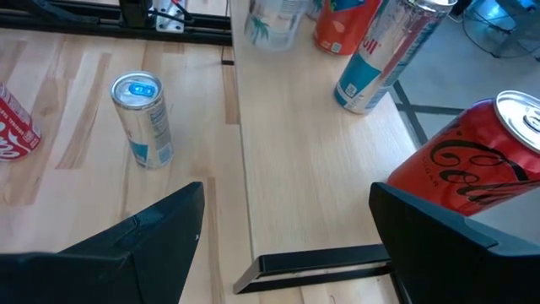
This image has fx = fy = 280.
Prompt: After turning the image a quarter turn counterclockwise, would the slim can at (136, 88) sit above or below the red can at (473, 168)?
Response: below

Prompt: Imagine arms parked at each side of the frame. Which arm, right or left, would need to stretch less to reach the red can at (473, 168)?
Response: right

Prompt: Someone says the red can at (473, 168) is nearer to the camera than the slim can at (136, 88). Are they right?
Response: yes

